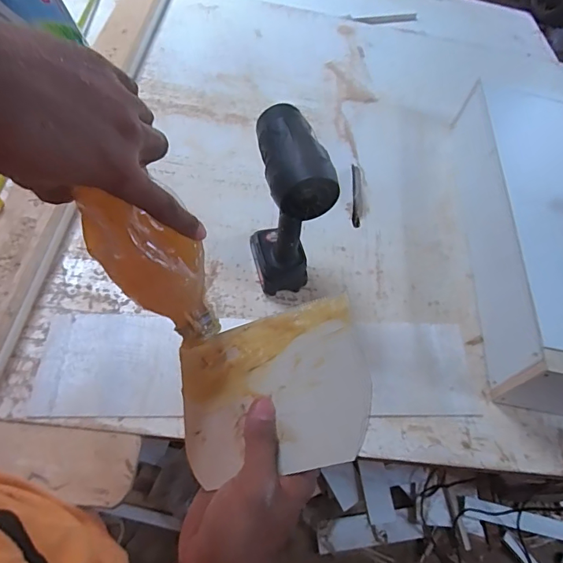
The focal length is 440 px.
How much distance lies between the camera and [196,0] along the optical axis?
1.188 metres

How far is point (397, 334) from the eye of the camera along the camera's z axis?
0.698 m

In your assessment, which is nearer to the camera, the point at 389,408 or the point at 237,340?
the point at 237,340

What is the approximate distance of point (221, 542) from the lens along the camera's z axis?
10.63 inches

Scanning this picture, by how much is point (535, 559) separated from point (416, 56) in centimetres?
147.5

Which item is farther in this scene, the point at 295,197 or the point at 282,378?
the point at 295,197

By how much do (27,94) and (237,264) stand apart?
546 millimetres

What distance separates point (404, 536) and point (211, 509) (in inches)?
47.45

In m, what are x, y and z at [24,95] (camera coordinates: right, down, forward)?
(-0.121, -0.088, 0.207)

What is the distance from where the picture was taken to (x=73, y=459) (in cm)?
54.8

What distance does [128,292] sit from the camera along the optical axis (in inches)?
12.57

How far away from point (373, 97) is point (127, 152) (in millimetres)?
967

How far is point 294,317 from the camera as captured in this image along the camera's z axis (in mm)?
345

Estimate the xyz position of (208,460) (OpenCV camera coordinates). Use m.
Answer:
(-0.055, 0.135, 0.330)

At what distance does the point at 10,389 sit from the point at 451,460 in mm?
610

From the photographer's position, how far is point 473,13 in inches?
55.78

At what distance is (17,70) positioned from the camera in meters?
0.203

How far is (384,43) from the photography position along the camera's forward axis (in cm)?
123.8

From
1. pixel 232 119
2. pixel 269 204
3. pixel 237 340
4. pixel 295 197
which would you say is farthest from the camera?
pixel 232 119

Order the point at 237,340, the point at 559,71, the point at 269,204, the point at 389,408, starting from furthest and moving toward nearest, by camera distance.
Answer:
the point at 559,71 → the point at 269,204 → the point at 389,408 → the point at 237,340

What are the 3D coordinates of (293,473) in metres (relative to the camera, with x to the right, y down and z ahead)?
(0.008, 0.131, 0.298)

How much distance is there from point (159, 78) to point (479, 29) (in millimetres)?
1011
